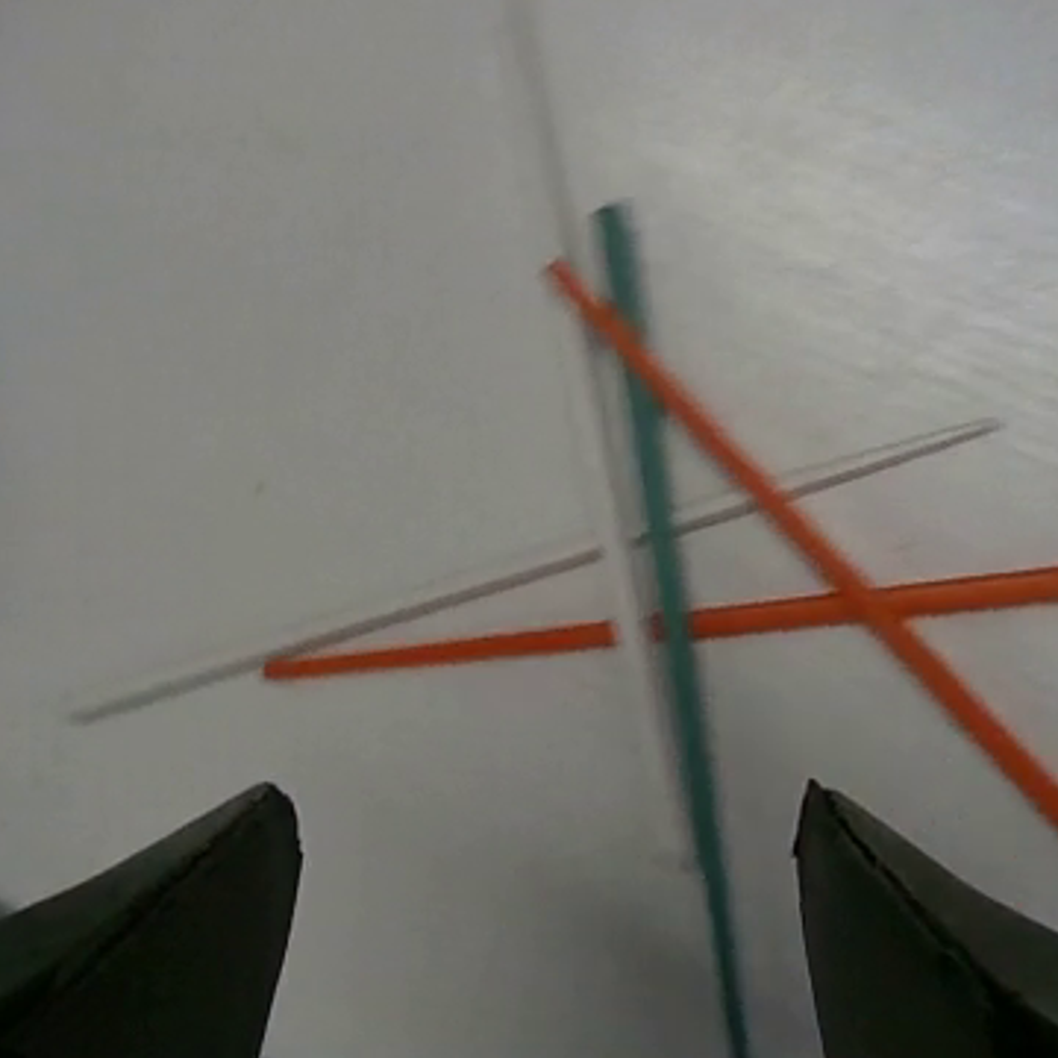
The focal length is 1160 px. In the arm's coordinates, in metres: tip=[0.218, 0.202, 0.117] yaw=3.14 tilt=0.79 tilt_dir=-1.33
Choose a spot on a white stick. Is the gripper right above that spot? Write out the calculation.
White stick: pixel (330, 630)
Where the gripper would land: (683, 702)
Offset right in the picture ≈ -0.084 m
Offset up in the picture ≈ 0.014 m
Picture right, in the arm's axes = (cos(yaw), sin(yaw)) = (cos(3.14), sin(3.14)) = (-1.000, 0.002)
Picture up, in the arm's axes = (-sin(yaw), cos(yaw)) = (-0.002, -1.000)
Move = offset right × picture right + offset up × picture up = -0.084 × (-1.000, 0.002) + 0.014 × (-0.002, -1.000) = (0.084, -0.014) m
New position = tip + move = (0.218, 0.202) + (0.084, -0.014) = (0.302, 0.188) m
Length of the move = √(0.084² + (-0.014)²) = 0.085 m
Lined up (within 0.02 m)? 0.085 ≥ 0.02, so no
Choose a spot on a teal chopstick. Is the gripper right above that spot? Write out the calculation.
Teal chopstick: pixel (609, 224)
Where the gripper would land: (683, 702)
Offset right in the picture ≈ -0.017 m
Offset up in the picture ≈ 0.102 m
Picture right, in the arm's axes = (cos(yaw), sin(yaw)) = (cos(3.14), sin(3.14)) = (-1.000, 0.002)
Picture up, in the arm's axes = (-sin(yaw), cos(yaw)) = (-0.002, -1.000)
Move = offset right × picture right + offset up × picture up = -0.017 × (-1.000, 0.002) + 0.102 × (-0.002, -1.000) = (0.017, -0.102) m
New position = tip + move = (0.218, 0.202) + (0.017, -0.102) = (0.235, 0.100) m
Length of the move = √(0.017² + (-0.102)²) = 0.103 m
Lined up (within 0.02 m)? 0.103 ≥ 0.02, so no
